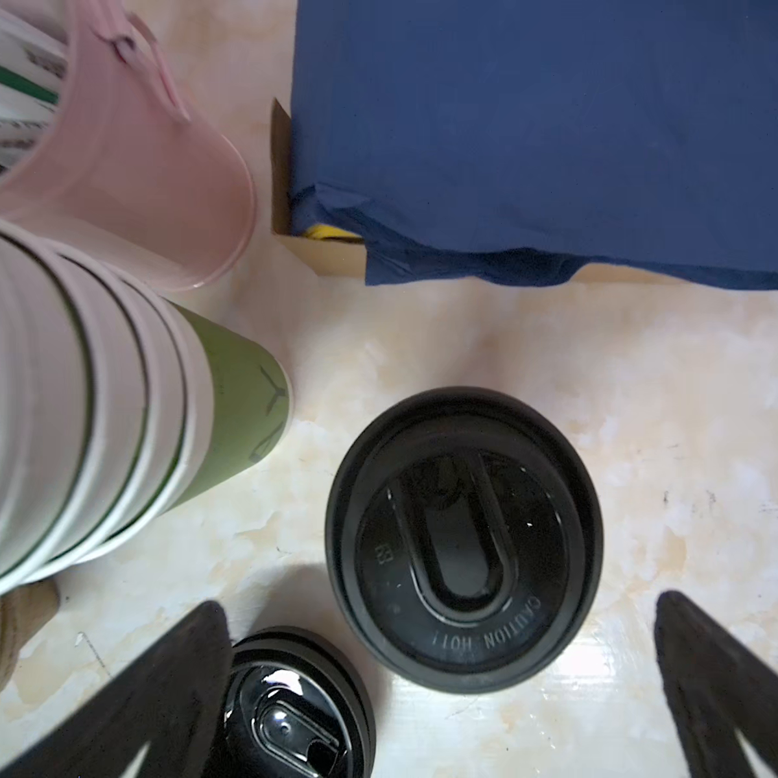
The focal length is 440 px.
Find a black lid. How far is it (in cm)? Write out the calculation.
Location: (464, 511)
Edges: (326, 540), (601, 540)
Span in the image = 601 − 326 = 275 px
Physical span ≈ 8.7 cm
Depth = focal length × physical span / span in the image = 440 × 8.7 / 275 = 13.9 cm
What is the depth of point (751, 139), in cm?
16.1
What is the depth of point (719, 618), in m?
0.220
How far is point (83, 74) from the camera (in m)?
0.140
